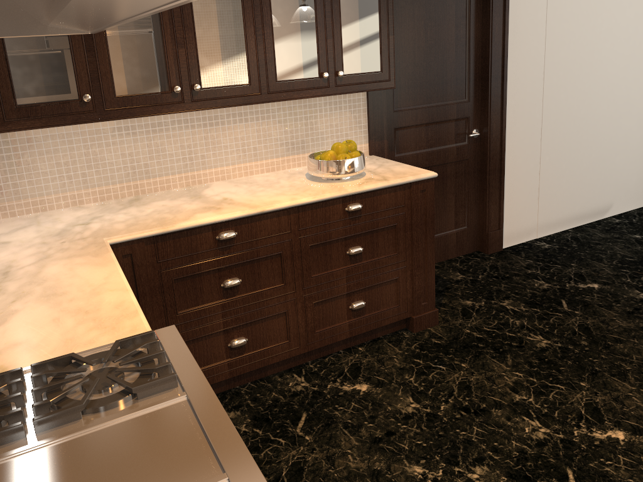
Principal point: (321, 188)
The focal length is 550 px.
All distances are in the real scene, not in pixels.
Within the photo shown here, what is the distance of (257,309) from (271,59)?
122 centimetres

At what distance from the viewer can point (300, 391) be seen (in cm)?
267

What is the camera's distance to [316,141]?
329 cm

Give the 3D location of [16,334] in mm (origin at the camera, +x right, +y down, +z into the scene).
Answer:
(-824, 395, 1496)

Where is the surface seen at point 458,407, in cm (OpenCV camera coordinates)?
(62, 98, 249)

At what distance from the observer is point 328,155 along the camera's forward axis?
2835 mm

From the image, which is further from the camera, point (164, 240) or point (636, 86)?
point (636, 86)

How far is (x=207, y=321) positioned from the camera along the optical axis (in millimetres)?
2531

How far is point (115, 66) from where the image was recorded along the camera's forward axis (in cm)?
242

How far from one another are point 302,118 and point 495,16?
5.19ft

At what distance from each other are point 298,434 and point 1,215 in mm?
1689

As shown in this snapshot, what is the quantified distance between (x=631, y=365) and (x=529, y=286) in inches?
36.9

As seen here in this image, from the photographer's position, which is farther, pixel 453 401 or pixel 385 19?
pixel 385 19

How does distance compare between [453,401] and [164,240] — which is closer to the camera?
[164,240]

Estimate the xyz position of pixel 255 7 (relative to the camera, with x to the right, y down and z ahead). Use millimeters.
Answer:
(-317, -868, 2651)

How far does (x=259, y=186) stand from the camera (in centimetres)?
289

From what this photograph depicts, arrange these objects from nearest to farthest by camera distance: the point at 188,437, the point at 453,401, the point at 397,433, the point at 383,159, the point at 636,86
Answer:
the point at 188,437 < the point at 397,433 < the point at 453,401 < the point at 383,159 < the point at 636,86

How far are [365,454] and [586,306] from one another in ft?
5.90

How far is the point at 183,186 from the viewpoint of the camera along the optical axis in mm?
2966

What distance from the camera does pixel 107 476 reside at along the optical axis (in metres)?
0.97

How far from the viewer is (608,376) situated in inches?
104

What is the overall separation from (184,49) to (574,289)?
9.06 ft

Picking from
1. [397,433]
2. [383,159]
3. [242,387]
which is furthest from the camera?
[383,159]
